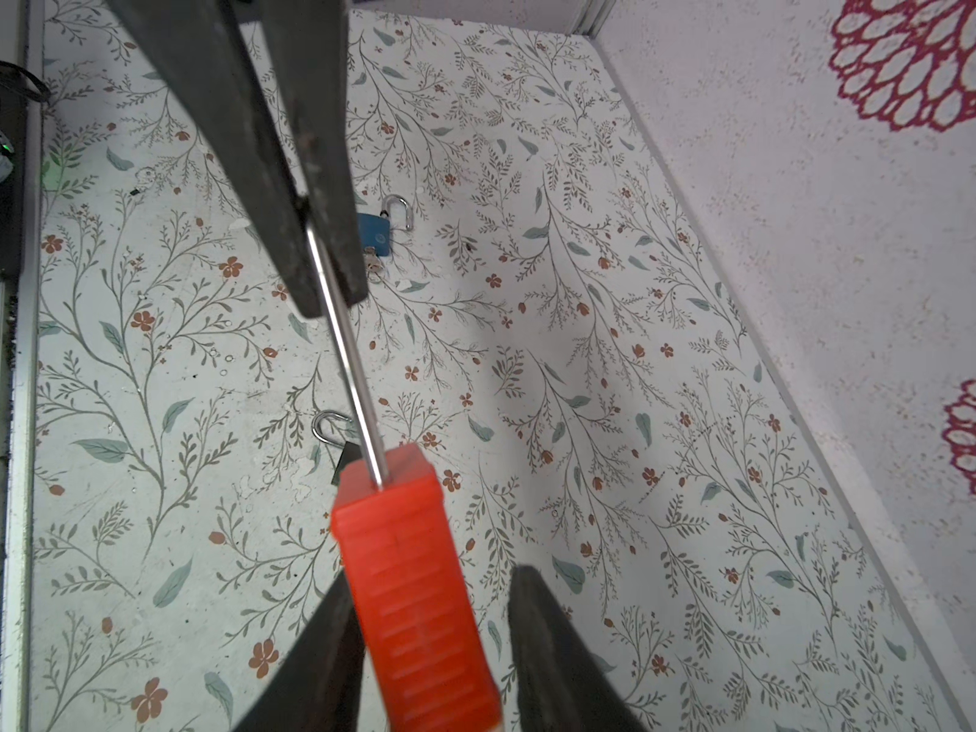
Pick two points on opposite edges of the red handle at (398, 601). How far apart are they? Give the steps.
True size ≈ 1.9 cm
Edges: (357, 613), (465, 583)
Apparent size = √((465 - 357)² + (613 - 583)²) = 112 px
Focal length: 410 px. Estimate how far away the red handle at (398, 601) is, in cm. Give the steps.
Distance from the camera = focal length × true size / apparent size = 410 × 1.9 / 112 = 7.0 cm
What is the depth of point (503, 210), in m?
0.472
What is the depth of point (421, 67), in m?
0.525
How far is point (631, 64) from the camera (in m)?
0.659
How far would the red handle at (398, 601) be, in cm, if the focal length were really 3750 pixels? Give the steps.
Distance from the camera = focal length × true size / apparent size = 3750 × 1.9 / 112 = 63.6 cm
